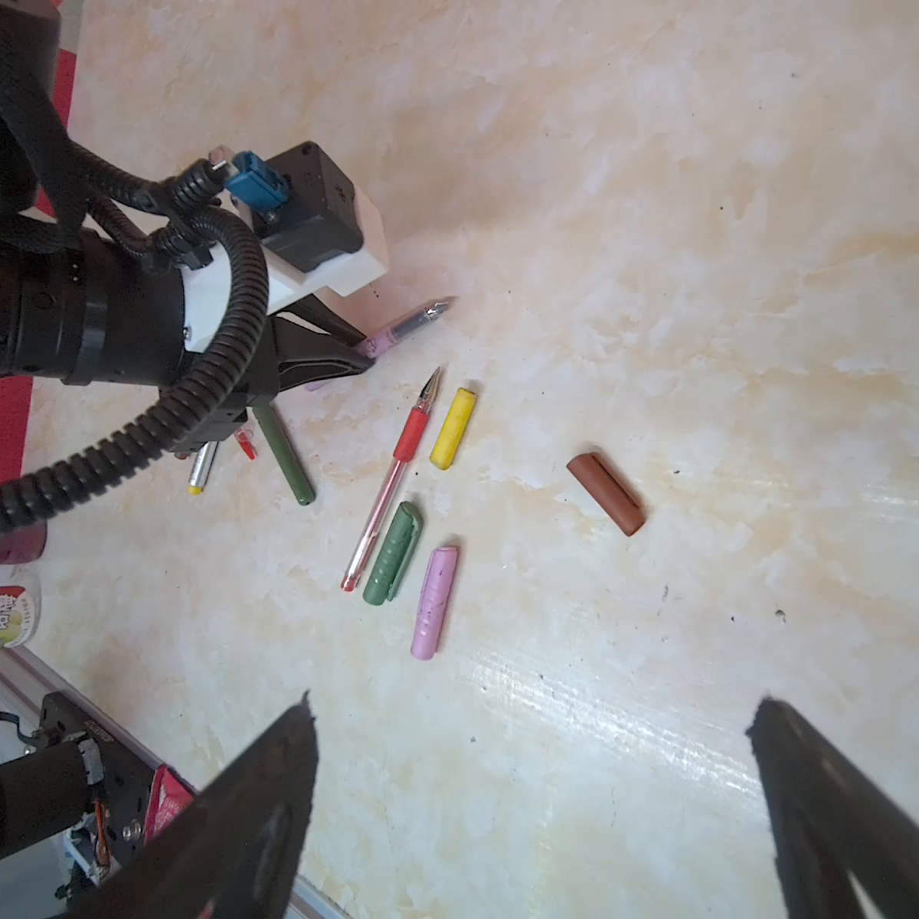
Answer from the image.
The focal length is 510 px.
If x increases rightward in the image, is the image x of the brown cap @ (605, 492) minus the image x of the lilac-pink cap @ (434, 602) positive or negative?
positive

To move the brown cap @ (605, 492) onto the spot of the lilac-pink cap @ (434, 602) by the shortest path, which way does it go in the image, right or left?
left

